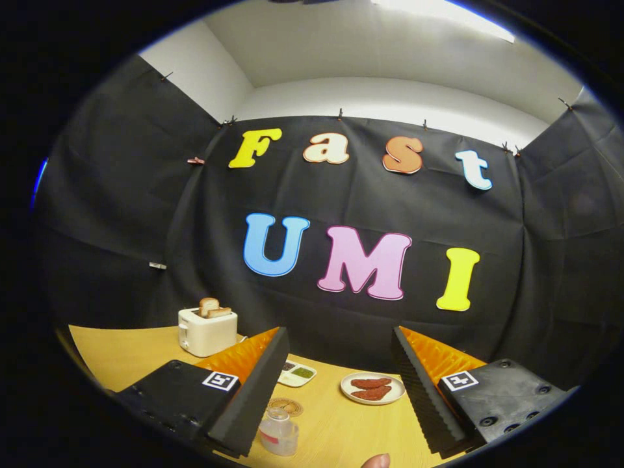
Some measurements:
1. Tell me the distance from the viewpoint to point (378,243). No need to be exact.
roughly 80 cm
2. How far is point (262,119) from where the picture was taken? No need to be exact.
roughly 120 cm
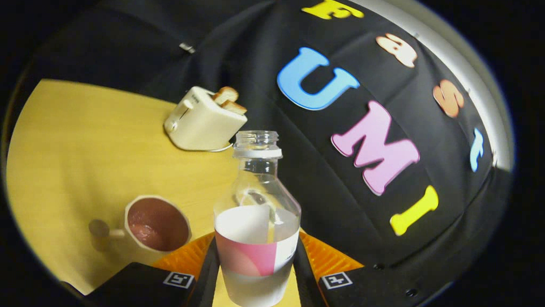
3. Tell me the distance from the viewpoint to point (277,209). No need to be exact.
roughly 10 cm
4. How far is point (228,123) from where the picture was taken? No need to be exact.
roughly 49 cm
